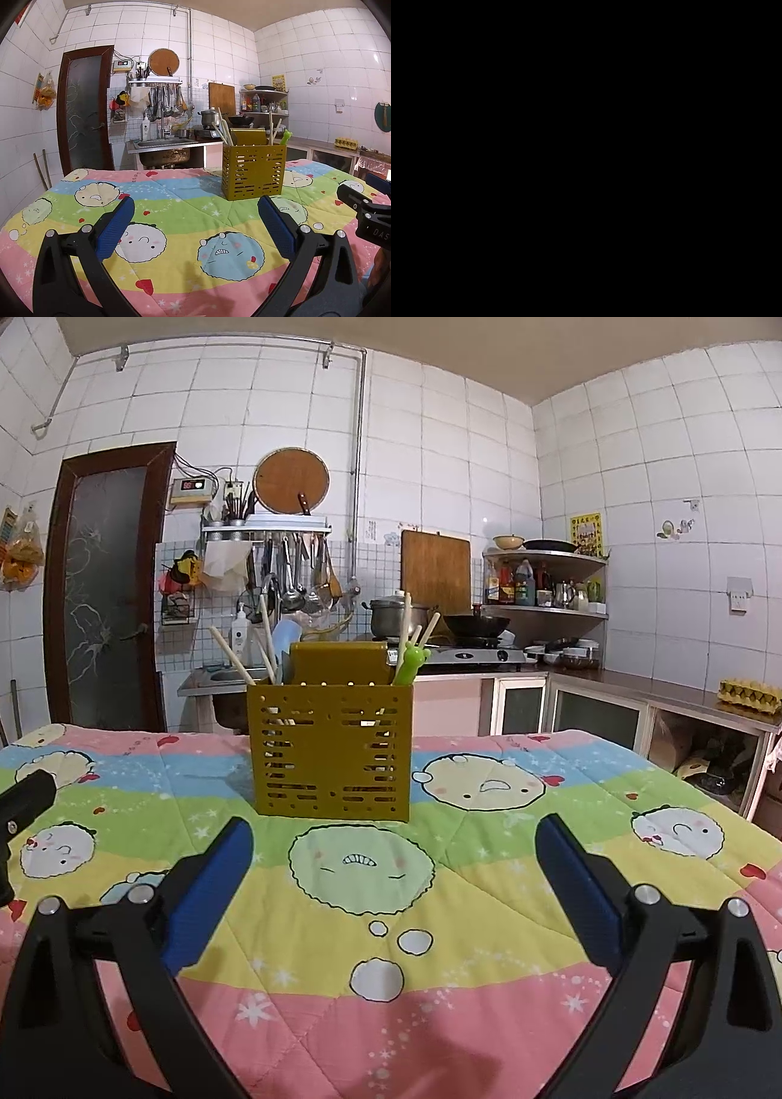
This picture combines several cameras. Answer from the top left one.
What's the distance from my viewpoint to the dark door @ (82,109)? 122.1 centimeters
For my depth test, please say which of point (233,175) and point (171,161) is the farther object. Point (171,161)
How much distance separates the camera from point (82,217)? 22.9 centimeters
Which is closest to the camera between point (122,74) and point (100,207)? Point (100,207)
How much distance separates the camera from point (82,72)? 111.3 centimeters
